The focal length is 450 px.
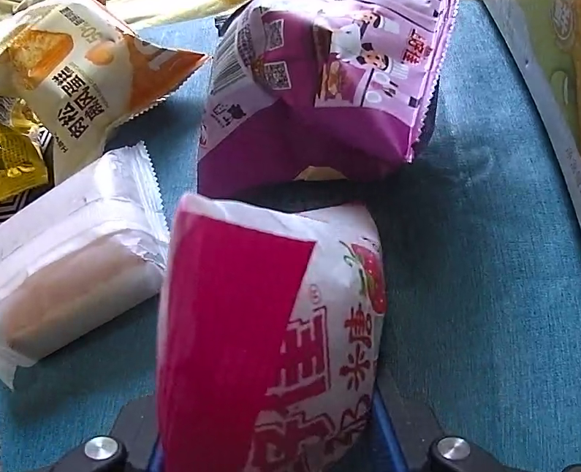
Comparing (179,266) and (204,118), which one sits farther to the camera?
(204,118)

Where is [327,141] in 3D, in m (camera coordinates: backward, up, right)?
(-0.147, 0.031, 0.012)

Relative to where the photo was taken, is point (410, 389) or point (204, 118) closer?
point (410, 389)

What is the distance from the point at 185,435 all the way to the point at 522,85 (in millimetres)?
215

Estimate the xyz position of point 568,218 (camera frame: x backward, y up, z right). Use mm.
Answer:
(-154, 7, 111)

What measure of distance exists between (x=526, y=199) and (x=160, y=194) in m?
0.157

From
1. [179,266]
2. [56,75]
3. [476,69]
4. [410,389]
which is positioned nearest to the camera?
[179,266]

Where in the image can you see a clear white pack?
(75,256)

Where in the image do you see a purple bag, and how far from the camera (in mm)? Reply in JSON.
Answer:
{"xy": [331, 73], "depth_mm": 121}

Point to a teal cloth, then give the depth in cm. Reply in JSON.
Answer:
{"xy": [528, 372], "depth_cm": 12.9}

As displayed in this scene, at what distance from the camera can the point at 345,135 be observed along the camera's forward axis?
4.95 inches

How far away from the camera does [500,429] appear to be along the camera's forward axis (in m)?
0.122

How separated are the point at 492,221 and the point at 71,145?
0.184m

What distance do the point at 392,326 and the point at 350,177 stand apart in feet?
0.181

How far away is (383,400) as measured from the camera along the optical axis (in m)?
0.092

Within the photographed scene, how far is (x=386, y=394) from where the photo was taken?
0.095 meters

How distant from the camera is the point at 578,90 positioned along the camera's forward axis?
0.134 meters

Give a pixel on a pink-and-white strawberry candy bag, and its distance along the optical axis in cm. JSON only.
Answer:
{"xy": [265, 358], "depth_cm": 7.2}

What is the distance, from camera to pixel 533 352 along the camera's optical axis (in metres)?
0.132

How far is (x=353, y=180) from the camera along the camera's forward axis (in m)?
0.178

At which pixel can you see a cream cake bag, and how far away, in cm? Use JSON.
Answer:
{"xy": [75, 73], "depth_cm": 18.1}

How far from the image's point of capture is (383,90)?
0.373 ft
